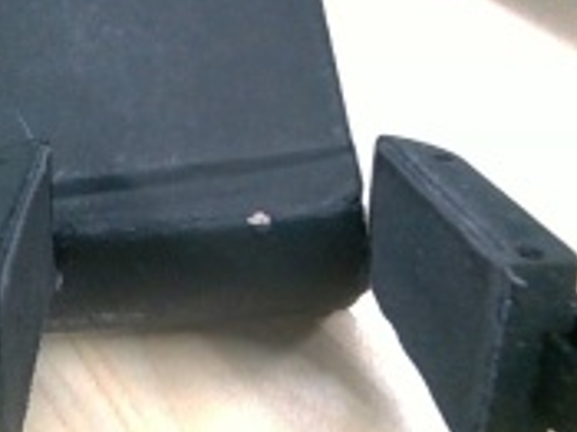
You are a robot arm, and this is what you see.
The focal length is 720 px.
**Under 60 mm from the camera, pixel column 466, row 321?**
Nope

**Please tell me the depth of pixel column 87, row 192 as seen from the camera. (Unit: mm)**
The depth is 93 mm.

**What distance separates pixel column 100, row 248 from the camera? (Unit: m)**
The camera is 0.094 m from pixel column 100, row 248.

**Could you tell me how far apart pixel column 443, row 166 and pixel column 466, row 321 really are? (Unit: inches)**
Somewhere around 0.8 in.

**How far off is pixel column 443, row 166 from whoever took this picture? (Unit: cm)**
The depth is 9.2 cm.

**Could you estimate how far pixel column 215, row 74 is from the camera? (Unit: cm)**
It's roughly 10.1 cm from the lens.

